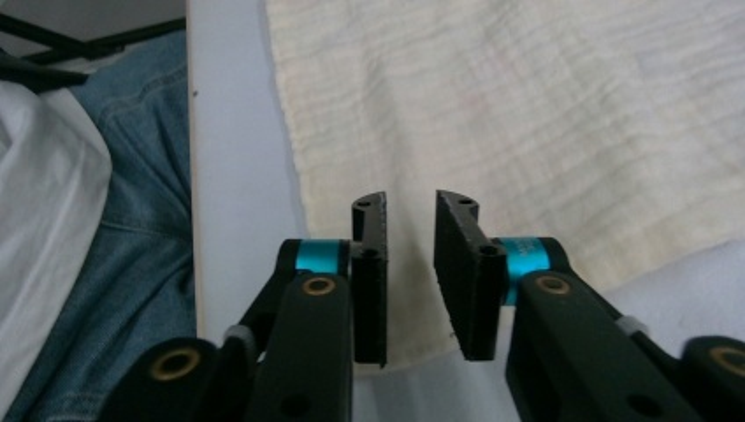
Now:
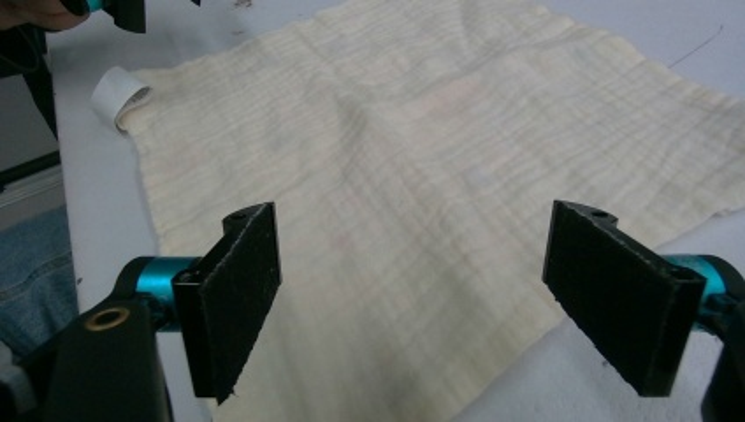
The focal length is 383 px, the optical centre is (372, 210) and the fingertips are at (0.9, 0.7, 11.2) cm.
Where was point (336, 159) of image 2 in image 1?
[480, 17]
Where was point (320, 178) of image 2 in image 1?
[458, 34]
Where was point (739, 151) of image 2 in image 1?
out of view
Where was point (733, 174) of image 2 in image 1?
out of view
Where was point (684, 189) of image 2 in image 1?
out of view
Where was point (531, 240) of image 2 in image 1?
[717, 143]
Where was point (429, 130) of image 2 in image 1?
[603, 3]
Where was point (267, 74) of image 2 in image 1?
out of view
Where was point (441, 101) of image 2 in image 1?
out of view
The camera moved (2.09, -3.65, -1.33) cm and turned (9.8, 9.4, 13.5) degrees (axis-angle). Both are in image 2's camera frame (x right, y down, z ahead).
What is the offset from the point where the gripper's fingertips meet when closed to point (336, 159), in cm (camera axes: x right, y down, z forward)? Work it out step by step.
Match in image 1: (480, 17)
Lens distortion: small
With the camera's turn undone = (480, 17) rotated by (-9.8, -9.4, -13.5) degrees = (374, 85)
Parallax in y = 85 - 159 = -74 px
Pixels from centre = 85 - 210 = -125 px
Depth = (focal length * move down - pixels from centre * move ahead) / parallax = (383 * (-3.65) - (-125) * (-1.33)) / (-74) = (-1397.95 - 166.25) / (-74) = -1564.2 / (-74) = 21.1 cm
Right of the camera = (x - centre x) * depth / focal length = (336 - 372) * 21.1 / 383 = -2.0 cm
Down from the camera = (y - centre y) * depth / focal length = (159 - 210) * 21.1 / 383 = -2.8 cm
Offset = (right, down, depth) - fingertips = (-2.0, -2.8, 21.1) - (0.9, 0.7, 11.2) = (-2.9, -3.5, 9.9) cm
Is that point where the fingertips would close? no
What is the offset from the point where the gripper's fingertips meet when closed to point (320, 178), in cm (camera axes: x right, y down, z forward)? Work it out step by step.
Match in image 1: (458, 34)
Lens distortion: small
With the camera's turn undone = (458, 34) rotated by (-9.8, -9.4, -13.5) degrees = (358, 103)
Parallax in y = 103 - 178 = -75 px
Pixels from centre = 103 - 210 = -107 px
Depth = (focal length * move down - pixels from centre * move ahead) / parallax = (383 * (-3.65) - (-107) * (-1.33)) / (-75) = (-1397.95 - 142.31) / (-75) = -1540.26 / (-75) = 20.5 cm
Right of the camera = (x - centre x) * depth / focal length = (320 - 372) * 20.5 / 383 = -2.8 cm
Down from the camera = (y - centre y) * depth / focal length = (178 - 210) * 20.5 / 383 = -1.7 cm
Offset = (right, down, depth) - fingertips = (-2.8, -1.7, 20.5) - (0.9, 0.7, 11.2) = (-3.7, -2.4, 9.3) cm
Is that point where the fingertips would close? no
